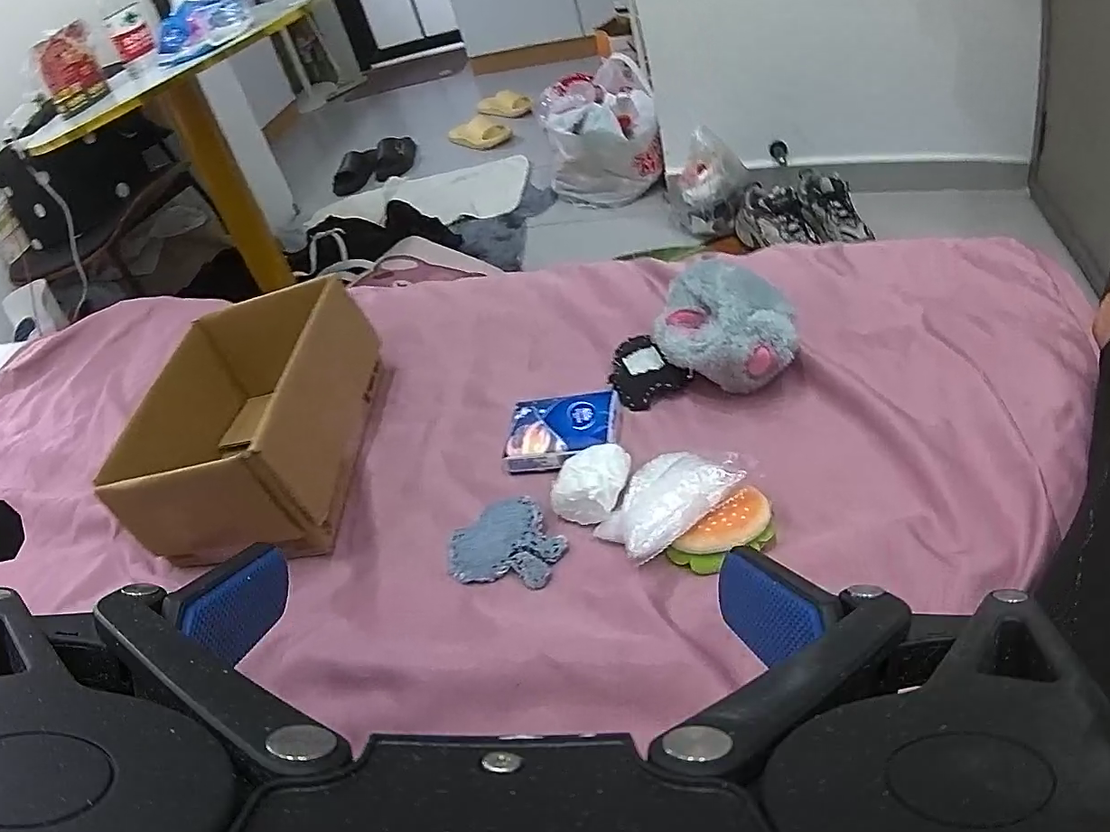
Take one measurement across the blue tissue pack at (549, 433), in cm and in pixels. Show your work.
Actual size ≈ 7.1 cm
Endpoints: (507, 440), (617, 424)
Size in pixels = sqrt((617 - 507)^2 + (440 - 424)^2) = 111 px
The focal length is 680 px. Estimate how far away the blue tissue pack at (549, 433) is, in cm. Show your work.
Distance = focal length * actual size / size in pixels = 680 * 7.1 / 111 = 43.5 cm
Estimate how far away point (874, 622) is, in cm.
7.8
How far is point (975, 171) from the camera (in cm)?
117.6
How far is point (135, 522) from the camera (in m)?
0.41
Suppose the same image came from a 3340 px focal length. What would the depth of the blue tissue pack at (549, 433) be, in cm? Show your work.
Distance = focal length * actual size / size in pixels = 3340 * 7.1 / 111 = 213.6 cm
